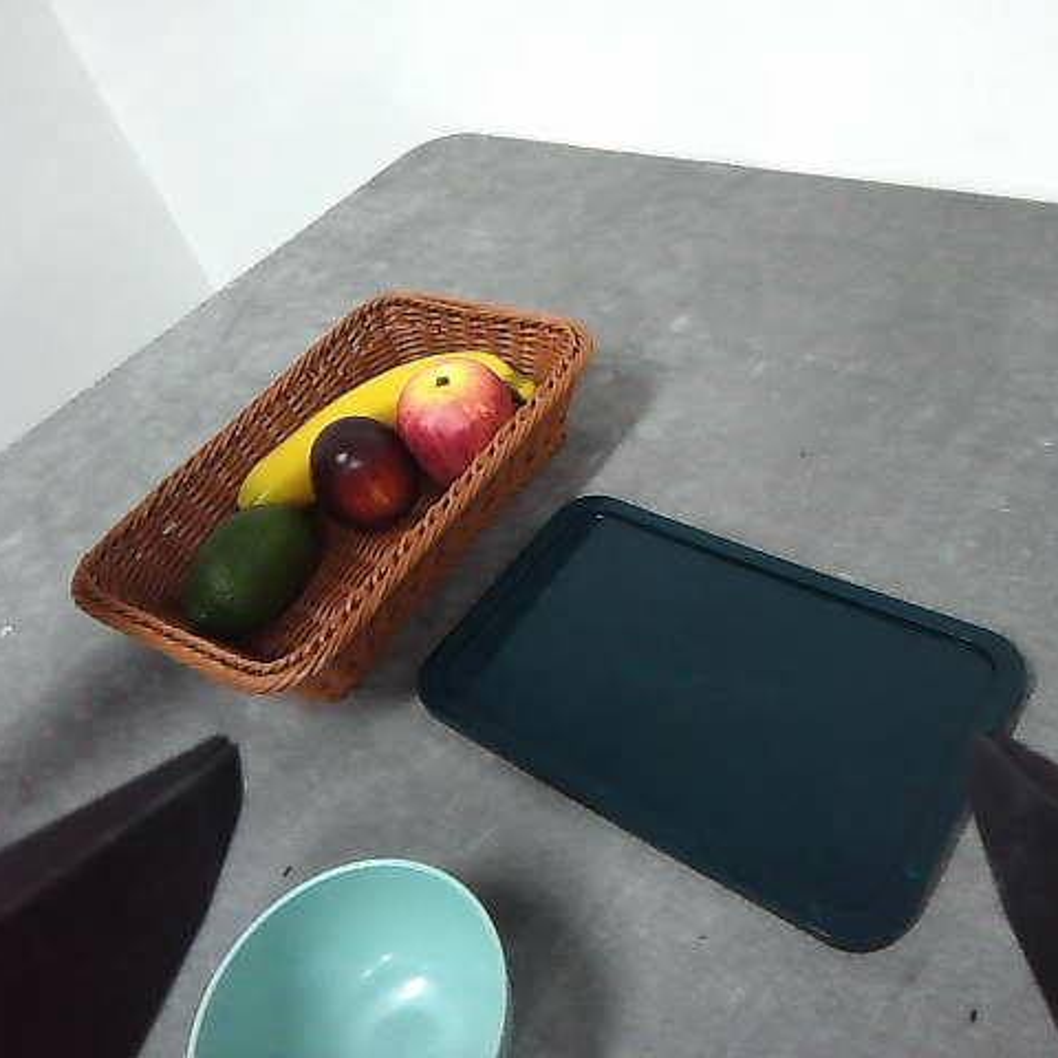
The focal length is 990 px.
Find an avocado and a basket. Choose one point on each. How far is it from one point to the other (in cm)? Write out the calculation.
Avocado: at (252, 563), depth ≈ 55.5 cm
Basket: at (336, 657), depth ≈ 49.2 cm
Offset in the image plane ≈ 7.8 cm
Depth offset = 55.5 - 49.2 = 6.3 cm
Total distance = sqrt(offset in the image plane^2 + depth offset^2) = sqrt(7.8^2 + 6.3^2) = 10.0 cm
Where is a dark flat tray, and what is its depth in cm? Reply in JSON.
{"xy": [719, 704], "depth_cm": 47.9}
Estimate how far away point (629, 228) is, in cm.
82.3
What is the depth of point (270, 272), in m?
0.905
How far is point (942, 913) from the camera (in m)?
0.394
